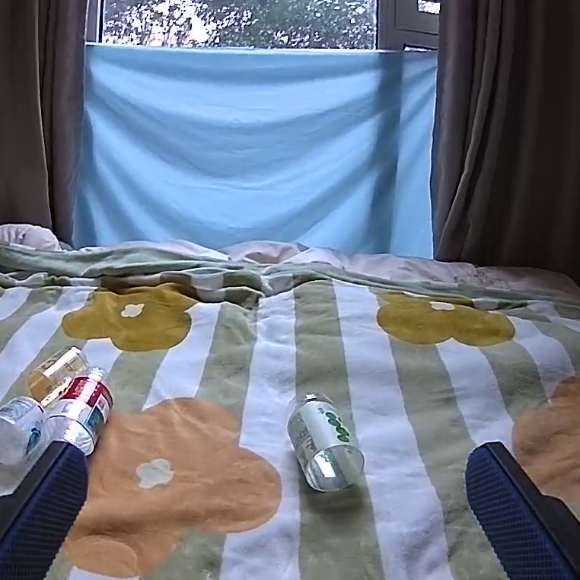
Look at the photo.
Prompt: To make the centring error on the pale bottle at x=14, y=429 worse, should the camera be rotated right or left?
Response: right

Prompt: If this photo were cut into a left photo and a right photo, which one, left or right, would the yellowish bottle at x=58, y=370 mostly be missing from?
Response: right

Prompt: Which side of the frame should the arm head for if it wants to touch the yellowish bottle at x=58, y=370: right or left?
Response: left

